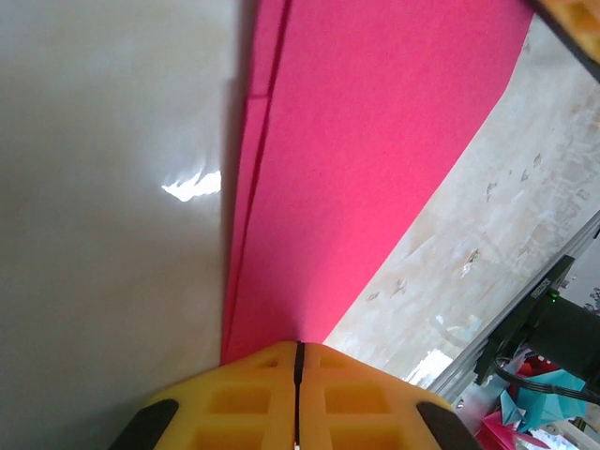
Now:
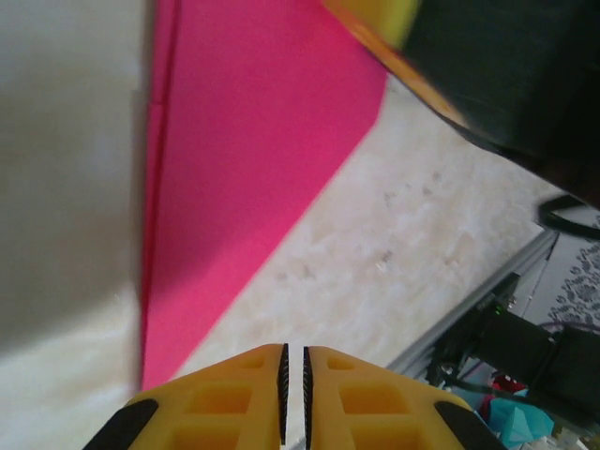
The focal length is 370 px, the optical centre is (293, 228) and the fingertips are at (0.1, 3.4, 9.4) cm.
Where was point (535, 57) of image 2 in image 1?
out of view
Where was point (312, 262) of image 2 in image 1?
[405, 274]
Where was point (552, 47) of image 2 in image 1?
out of view
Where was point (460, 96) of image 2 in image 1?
out of view
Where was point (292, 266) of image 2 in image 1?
[386, 283]
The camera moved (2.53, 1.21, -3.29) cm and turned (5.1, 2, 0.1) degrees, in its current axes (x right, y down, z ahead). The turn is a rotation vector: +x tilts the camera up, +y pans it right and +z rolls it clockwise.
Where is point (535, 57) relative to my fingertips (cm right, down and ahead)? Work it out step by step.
Match in image 1: out of view, so can't triangulate
Depth ~ 7.6 cm
Right of the camera = (x - centre x) * depth / focal length = (535 - 293) * 7.6 / 370 = 5.0 cm
Down from the camera = (y - centre y) * depth / focal length = (57 - 228) * 7.6 / 370 = -3.5 cm
Offset = (right, down, depth) - fingertips = (5.0, -3.5, 7.6) - (0.1, 3.4, 9.4) = (4.9, -6.9, -1.8) cm
Between the fingers? no
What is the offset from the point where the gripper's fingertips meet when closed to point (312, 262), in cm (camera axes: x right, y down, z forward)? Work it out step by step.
Match in image 1: (405, 274)
Lens distortion: small
With the camera's turn undone = (405, 274) rotated by (-5.1, -2, -0.1) degrees = (393, 307)
Disparity in x = 393 - 312 = 81 px
Pixels from centre = 393 - 293 = 100 px
Depth = (focal length * move right - pixels from centre * move ahead) / disparity = (370 * 2.53 - 100 * (-3.29)) / 81 = (936.1 - (-329)) / 81 = 1265.1 / 81 = 15.6 cm
Right of the camera = (x - centre x) * depth / focal length = (312 - 293) * 15.6 / 370 = 0.8 cm
Down from the camera = (y - centre y) * depth / focal length = (262 - 228) * 15.6 / 370 = 1.4 cm
Offset = (right, down, depth) - fingertips = (0.8, 1.4, 15.6) - (0.1, 3.4, 9.4) = (0.7, -2.0, 6.2) cm
Between the fingers? no
